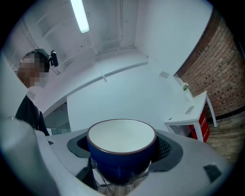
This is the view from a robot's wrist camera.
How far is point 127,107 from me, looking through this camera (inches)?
34.3 inches from the camera.
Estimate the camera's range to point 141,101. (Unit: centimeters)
Roughly 90.6 centimeters.
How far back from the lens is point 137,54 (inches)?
The depth is 52.4 inches.
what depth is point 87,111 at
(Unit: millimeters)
Somewhere near 836 millimeters.
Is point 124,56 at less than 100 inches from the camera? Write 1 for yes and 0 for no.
1
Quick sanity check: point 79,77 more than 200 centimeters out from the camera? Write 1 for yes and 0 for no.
0
